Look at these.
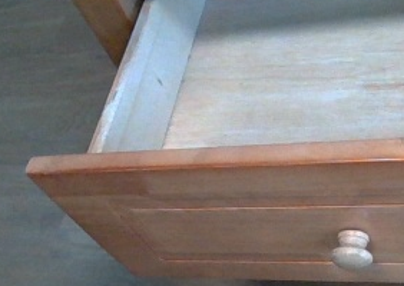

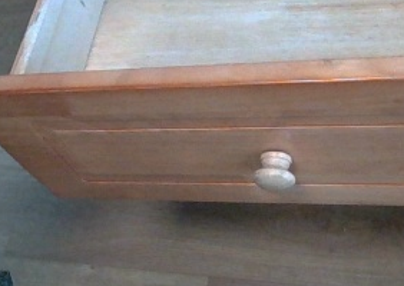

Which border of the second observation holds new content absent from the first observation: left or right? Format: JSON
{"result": "right"}

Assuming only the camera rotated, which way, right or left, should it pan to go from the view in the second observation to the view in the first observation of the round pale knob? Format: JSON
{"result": "left"}

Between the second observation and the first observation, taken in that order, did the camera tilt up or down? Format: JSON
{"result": "up"}

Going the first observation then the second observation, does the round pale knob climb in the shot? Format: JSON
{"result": "yes"}

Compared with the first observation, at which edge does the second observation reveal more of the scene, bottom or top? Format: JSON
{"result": "bottom"}

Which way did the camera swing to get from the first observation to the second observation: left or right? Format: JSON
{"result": "right"}

